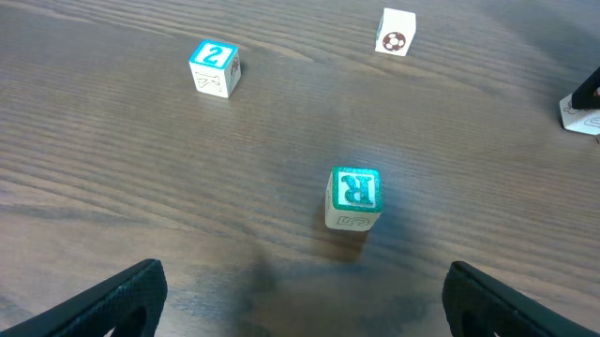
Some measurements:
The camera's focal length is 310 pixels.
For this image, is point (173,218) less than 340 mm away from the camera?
yes

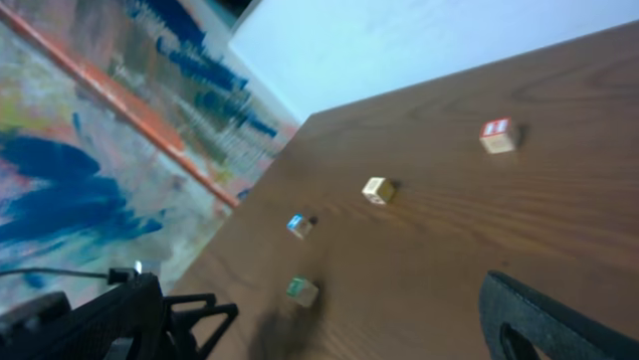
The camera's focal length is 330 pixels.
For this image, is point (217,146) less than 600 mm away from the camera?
no

